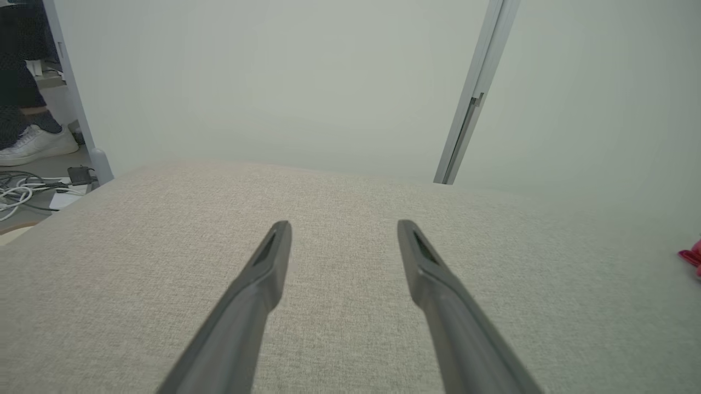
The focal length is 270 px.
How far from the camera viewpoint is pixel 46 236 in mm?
265

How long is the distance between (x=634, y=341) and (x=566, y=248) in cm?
12.4

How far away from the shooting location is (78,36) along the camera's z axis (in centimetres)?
56.7

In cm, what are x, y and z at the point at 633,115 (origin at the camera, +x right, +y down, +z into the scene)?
(74.8, -19.1, 66.9)

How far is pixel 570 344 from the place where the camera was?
21.0 cm

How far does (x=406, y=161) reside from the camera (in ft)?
2.406

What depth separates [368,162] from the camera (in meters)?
0.733

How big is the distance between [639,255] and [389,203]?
1.121 ft

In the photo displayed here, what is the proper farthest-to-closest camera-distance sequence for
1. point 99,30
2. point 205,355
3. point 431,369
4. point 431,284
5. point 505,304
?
point 99,30 → point 505,304 → point 431,369 → point 431,284 → point 205,355

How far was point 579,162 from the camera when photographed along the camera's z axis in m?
0.737

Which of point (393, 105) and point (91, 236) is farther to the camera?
point (393, 105)

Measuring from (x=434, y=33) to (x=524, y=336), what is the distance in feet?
1.942

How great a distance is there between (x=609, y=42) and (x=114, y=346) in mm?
974

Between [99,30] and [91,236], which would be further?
[99,30]

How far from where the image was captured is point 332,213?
13.28 inches

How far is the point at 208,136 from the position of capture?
2.280 ft

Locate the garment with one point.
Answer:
(693, 256)

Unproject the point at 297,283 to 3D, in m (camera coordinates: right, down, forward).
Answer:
(-0.044, 0.083, 0.235)
